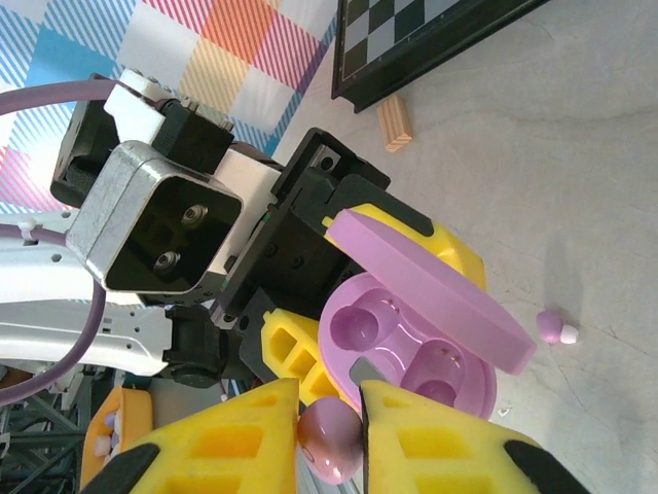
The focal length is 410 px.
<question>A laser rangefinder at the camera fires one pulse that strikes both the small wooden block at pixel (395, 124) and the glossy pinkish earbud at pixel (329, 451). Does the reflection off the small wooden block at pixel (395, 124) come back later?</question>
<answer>yes</answer>
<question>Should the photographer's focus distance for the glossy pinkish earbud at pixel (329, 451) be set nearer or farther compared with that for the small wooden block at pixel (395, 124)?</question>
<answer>nearer</answer>
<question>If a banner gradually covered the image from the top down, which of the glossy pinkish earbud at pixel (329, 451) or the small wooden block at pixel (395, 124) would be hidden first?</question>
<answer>the small wooden block</answer>
